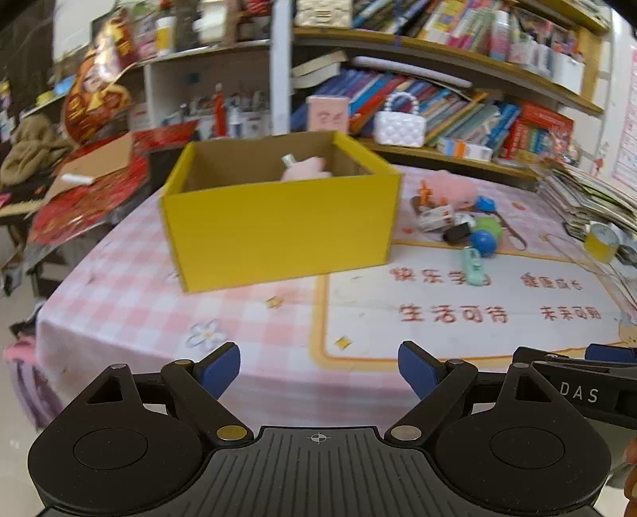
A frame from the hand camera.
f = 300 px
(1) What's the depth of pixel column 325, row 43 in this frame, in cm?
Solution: 59.7 centimetres
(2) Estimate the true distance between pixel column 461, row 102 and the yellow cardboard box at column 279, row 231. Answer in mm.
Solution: 671 millimetres
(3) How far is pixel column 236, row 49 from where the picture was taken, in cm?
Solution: 63.2 centimetres
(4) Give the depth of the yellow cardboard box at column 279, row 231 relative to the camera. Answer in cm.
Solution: 28.2 centimetres
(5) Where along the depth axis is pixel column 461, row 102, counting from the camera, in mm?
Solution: 623 millimetres
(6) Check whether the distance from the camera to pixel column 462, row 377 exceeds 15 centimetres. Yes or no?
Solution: No
